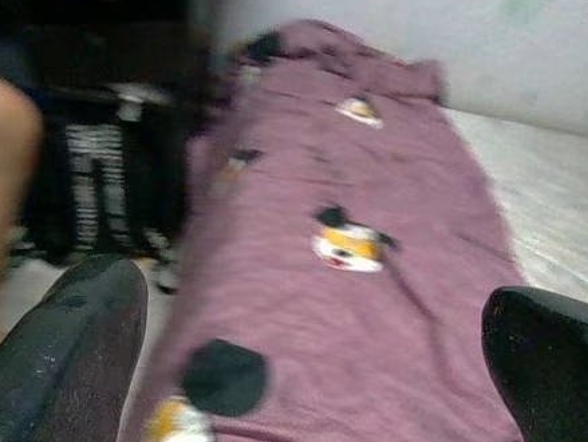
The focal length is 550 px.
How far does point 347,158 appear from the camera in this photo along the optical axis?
0.959 meters

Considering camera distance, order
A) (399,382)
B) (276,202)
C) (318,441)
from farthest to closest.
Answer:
(276,202) > (399,382) > (318,441)

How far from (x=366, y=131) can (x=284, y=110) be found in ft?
0.532

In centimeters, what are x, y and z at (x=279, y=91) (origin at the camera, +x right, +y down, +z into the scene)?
(-3.1, -26.4, 114.3)

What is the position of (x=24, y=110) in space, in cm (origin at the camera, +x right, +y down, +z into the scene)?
(-39.6, -16.2, 80.4)

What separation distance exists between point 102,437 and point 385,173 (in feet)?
2.925

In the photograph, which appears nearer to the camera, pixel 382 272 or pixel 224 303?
pixel 224 303

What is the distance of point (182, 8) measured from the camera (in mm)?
973

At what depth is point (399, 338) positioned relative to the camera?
59.7 centimetres

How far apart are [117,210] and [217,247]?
53.8cm

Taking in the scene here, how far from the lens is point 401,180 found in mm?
936

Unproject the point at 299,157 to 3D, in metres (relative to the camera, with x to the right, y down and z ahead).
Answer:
(0.009, -0.105, 0.922)

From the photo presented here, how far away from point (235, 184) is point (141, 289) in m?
0.765

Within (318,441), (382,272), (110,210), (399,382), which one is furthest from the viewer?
(110,210)

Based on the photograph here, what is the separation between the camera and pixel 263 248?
705mm

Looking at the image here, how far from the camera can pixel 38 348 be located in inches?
2.57

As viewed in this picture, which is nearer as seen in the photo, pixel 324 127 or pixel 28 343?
pixel 28 343

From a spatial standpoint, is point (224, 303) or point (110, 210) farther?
point (110, 210)

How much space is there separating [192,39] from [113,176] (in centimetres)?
33.2

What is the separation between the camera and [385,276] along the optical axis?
0.696m

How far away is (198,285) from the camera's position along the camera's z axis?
2.202 feet

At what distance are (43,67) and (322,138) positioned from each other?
0.536 metres

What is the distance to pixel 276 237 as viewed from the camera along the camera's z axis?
0.732 meters
